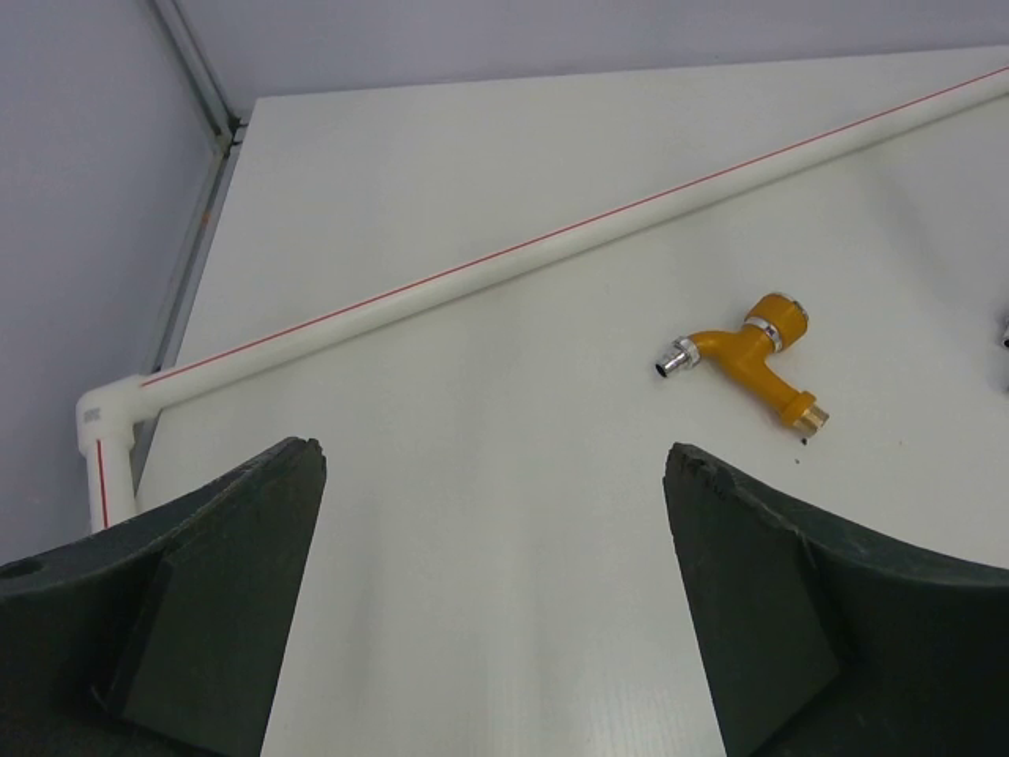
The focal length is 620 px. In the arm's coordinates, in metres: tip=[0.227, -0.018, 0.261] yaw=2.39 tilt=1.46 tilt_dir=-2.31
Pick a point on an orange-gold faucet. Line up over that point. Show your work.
Orange-gold faucet: at (776, 322)
Going straight down, the gripper lands at: (524, 649)
Gap right in the picture ≈ 0.180 m
Gap up in the picture ≈ 0.201 m
Picture right, in the arm's axes = (cos(yaw), sin(yaw)) = (cos(2.39), sin(2.39)) = (-0.731, 0.683)
Picture up, in the arm's axes = (-sin(yaw), cos(yaw)) = (-0.683, -0.731)
Move = gap right × picture right + gap up × picture up = 0.180 × (-0.731, 0.683) + 0.201 × (-0.683, -0.731) = (-0.269, -0.024) m
New position = tip + move = (0.227, -0.018) + (-0.269, -0.024) = (-0.042, -0.042) m
Distance to move = √((-0.269)² + (-0.024)²) = 0.270 m
Lined up already (within 0.02 m)? 0.270 ≥ 0.02, so no
